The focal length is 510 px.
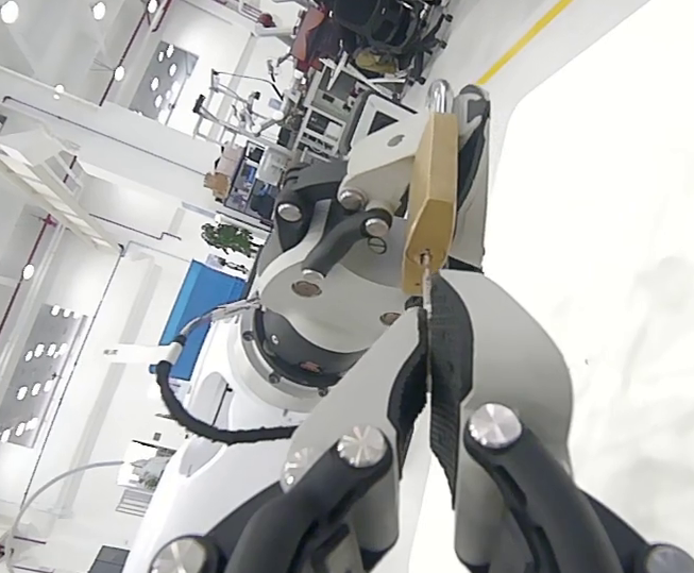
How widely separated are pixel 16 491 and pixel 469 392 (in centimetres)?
669.6

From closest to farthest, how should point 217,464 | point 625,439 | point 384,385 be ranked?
point 384,385 → point 217,464 → point 625,439

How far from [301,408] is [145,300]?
6072 millimetres

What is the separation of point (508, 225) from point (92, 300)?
6.031m

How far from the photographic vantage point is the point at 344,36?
4.219m

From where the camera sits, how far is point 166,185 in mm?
4782

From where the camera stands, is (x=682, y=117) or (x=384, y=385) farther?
(x=682, y=117)

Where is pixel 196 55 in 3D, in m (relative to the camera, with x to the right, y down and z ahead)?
(-1.680, -2.662, 6.011)

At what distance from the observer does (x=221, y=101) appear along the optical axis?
5.797 metres

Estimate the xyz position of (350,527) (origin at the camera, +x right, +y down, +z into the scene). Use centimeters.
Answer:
(0.1, 3.8, 7.9)

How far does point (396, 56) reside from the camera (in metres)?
4.367

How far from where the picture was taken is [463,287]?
0.355 feet

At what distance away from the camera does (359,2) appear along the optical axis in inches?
160.50

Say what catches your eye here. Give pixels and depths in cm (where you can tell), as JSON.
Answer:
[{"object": "padlock", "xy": [434, 183], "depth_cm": 13.5}, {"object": "thin silver metal key", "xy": [426, 296]}]

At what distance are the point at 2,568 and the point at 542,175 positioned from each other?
21.278ft

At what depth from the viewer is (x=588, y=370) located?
0.368 m

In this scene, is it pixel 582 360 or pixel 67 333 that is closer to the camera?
pixel 582 360

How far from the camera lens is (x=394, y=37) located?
13.998 ft
